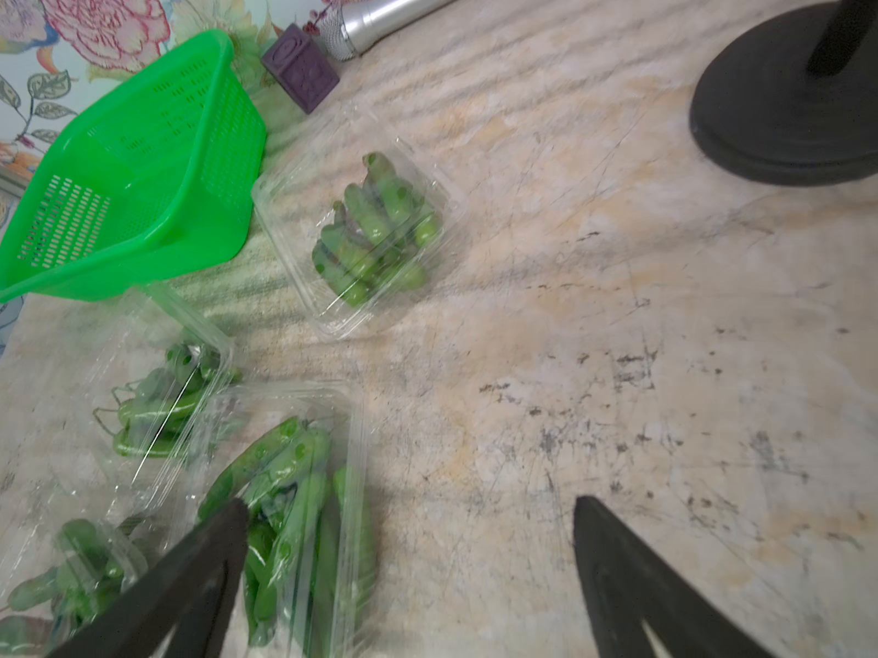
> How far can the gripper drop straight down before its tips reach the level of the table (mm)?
I'd estimate 150 millimeters.
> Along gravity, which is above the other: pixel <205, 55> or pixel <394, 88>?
It's pixel <205, 55>.
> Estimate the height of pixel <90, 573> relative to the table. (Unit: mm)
It's 64 millimeters up.
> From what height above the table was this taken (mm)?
It's 248 millimeters up.
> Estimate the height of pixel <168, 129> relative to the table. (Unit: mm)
It's 45 millimeters up.
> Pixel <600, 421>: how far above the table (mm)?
It's 0 millimeters up.
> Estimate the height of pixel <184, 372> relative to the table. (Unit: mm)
Its height is 47 millimeters.
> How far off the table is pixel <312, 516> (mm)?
Its height is 38 millimeters.
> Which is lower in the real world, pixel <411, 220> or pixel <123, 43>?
It's pixel <411, 220>.
